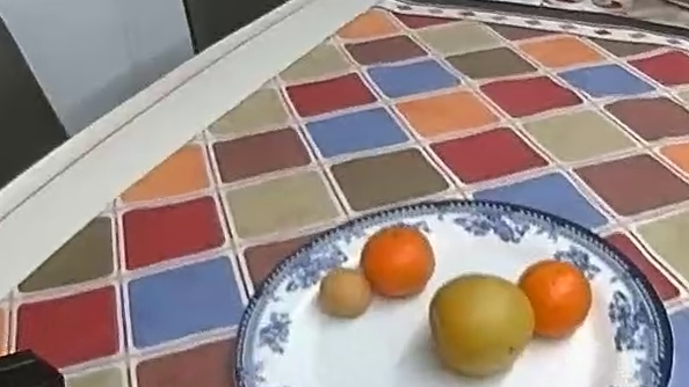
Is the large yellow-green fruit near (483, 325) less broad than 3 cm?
No
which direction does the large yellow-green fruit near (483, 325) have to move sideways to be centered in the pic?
Left
